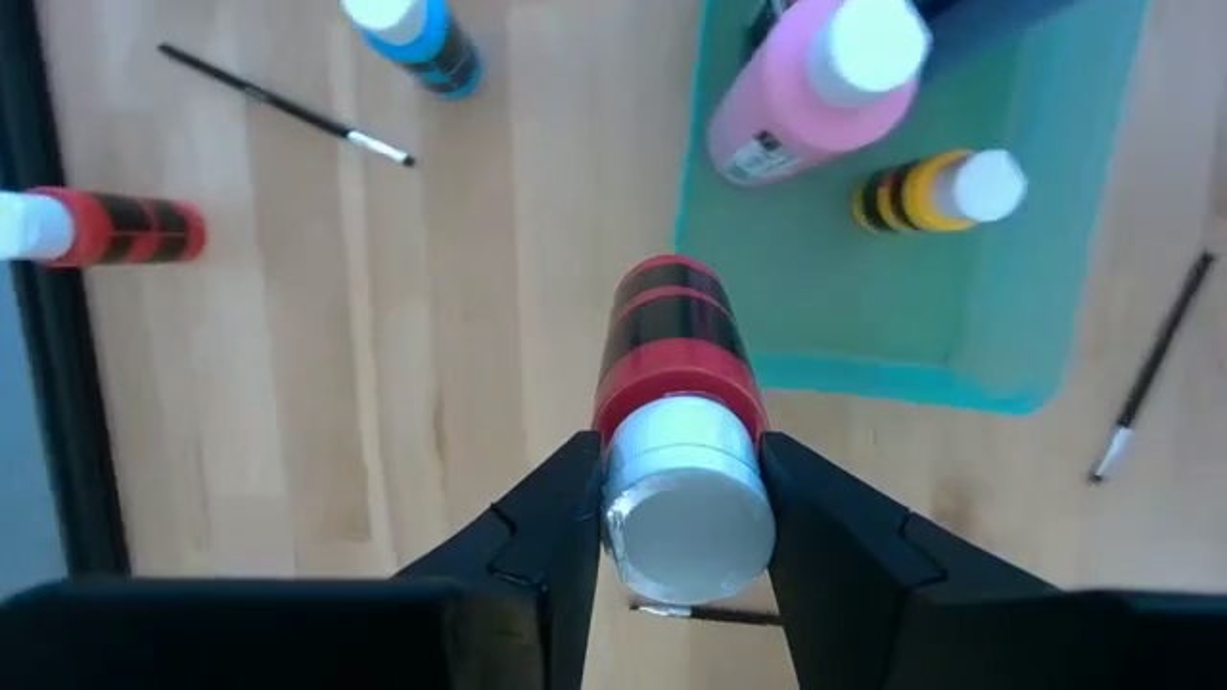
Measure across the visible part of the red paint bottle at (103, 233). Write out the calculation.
True size ≈ 3.1 cm
Edge pixels: (103, 194), (103, 263)
Size in pixels = 263 - 194 = 69 px
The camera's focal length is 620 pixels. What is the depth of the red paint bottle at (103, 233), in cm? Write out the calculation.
Distance = focal length × true size / size in pixels = 620 × 3.1 / 69 = 27.9 cm
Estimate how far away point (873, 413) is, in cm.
35.2
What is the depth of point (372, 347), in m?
0.346
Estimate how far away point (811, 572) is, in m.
0.079
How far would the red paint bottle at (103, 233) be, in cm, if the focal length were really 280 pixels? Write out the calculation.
Distance = focal length × true size / size in pixels = 280 × 3.1 / 69 = 12.6 cm
